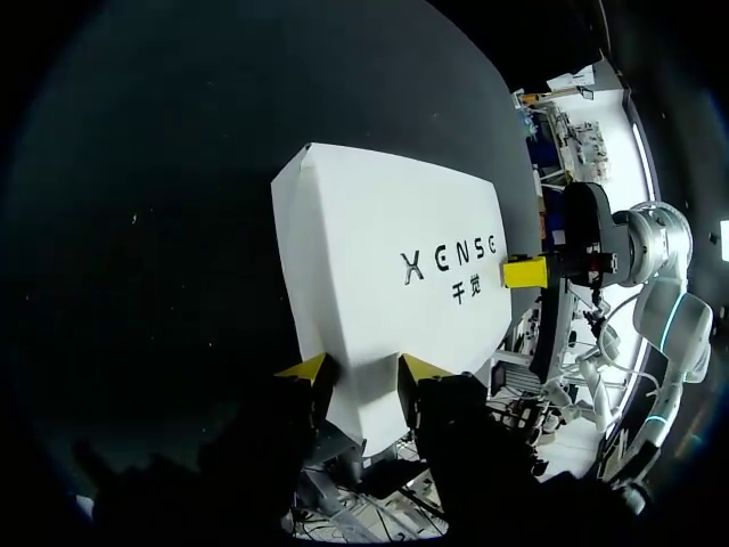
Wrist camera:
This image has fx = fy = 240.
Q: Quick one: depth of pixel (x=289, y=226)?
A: 4.2 inches.
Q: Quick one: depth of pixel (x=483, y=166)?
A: 11.0 inches.
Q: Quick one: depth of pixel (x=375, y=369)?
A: 4.0 inches.
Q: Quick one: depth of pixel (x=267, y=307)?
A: 4.6 inches.
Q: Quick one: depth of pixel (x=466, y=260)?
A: 5.9 inches.
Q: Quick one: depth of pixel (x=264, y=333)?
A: 4.6 inches.
